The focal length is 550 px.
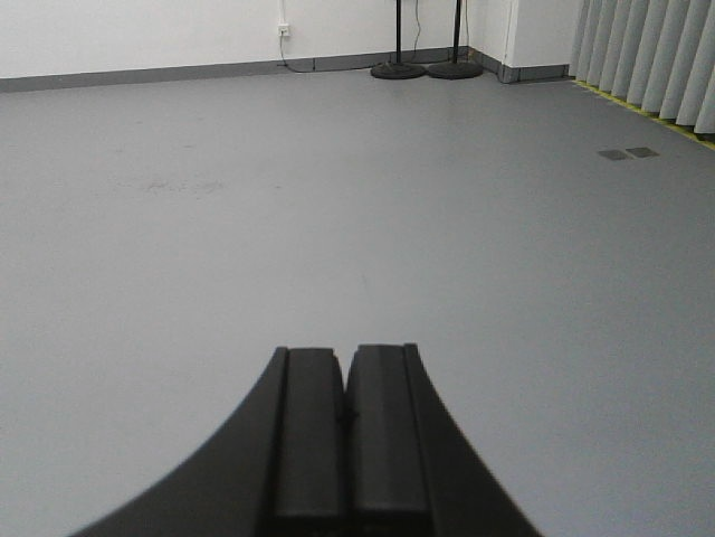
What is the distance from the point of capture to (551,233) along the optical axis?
1.871 m

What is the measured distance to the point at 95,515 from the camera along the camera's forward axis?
1019 millimetres

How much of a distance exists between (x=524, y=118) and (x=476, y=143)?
47.8 cm

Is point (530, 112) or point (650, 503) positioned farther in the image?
point (530, 112)

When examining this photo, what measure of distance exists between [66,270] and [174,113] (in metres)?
1.680

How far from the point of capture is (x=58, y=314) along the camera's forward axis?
158.8cm

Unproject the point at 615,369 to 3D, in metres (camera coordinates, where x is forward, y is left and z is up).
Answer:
(1.307, -0.639, -0.295)

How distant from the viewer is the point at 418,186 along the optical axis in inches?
88.34

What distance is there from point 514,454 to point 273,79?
324.5 centimetres

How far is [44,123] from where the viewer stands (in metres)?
3.169

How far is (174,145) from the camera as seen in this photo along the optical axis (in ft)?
9.058

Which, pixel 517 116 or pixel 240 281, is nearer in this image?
pixel 240 281

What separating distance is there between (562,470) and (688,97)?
2183 millimetres

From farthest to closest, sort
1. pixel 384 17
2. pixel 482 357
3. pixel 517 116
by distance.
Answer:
pixel 384 17, pixel 517 116, pixel 482 357

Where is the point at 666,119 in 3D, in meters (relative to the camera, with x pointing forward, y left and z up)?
(2.765, -1.607, 0.624)

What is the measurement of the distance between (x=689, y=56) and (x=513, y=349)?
2004 mm

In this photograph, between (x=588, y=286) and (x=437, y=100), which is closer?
(x=588, y=286)

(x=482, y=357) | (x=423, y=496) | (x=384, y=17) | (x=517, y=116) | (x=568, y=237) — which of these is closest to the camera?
(x=423, y=496)

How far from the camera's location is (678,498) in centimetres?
101.6

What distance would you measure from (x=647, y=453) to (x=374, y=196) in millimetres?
1321

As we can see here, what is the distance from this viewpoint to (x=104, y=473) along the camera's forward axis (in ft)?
3.685

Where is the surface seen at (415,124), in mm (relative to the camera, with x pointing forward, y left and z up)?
(2912, -377, 631)

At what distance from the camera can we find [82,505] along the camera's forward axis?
106.4 centimetres
